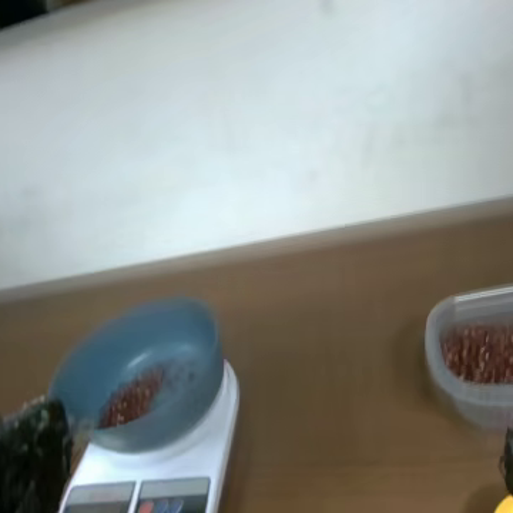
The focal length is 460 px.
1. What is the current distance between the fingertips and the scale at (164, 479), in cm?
Around 37.8 centimetres to the scale at (164, 479).
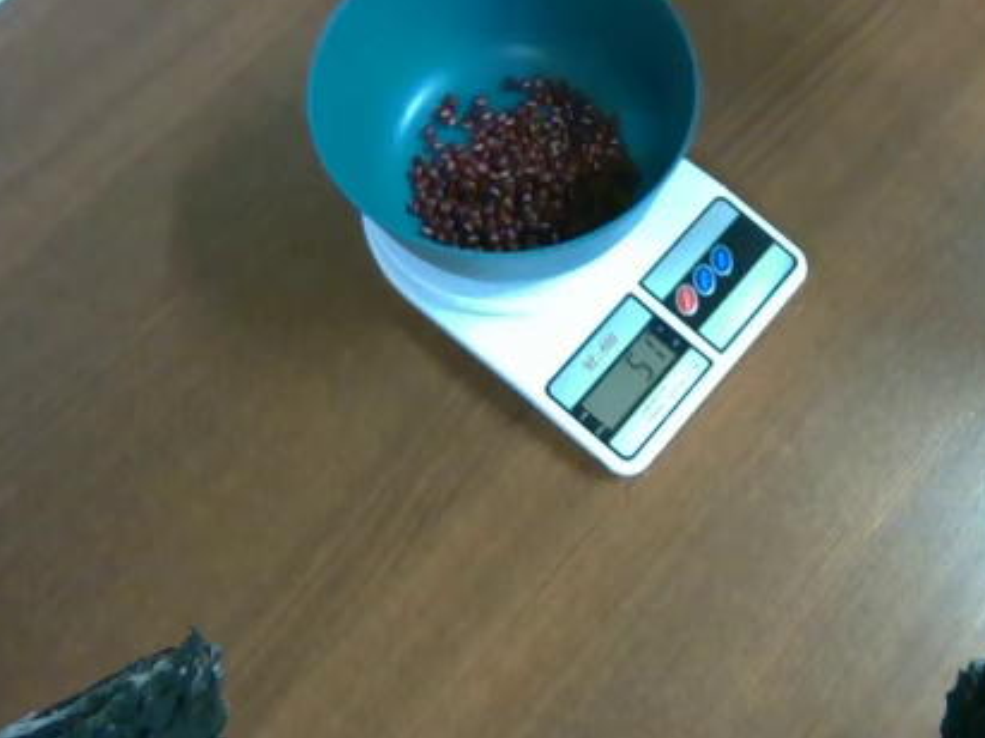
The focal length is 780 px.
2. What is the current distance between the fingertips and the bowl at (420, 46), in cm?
Around 37.1 centimetres to the bowl at (420, 46).
